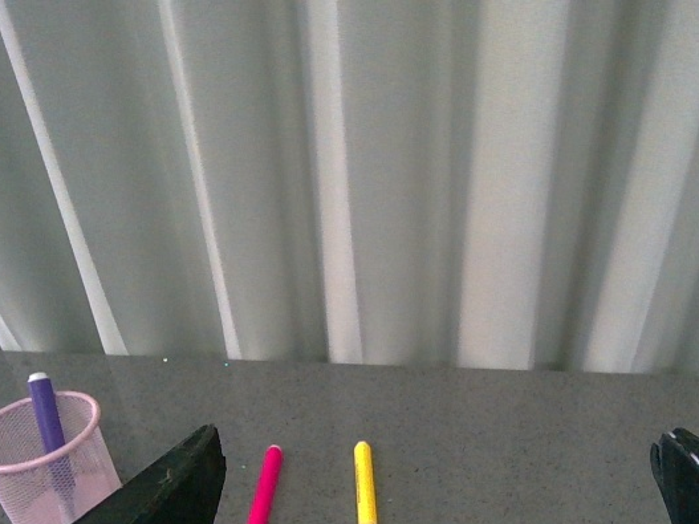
[INFO] TCP lateral offset to the pink pen @ <257, 507>: 0.119 m to the left
[INFO] axial distance tip to the pink pen @ <257, 507>: 0.232 m
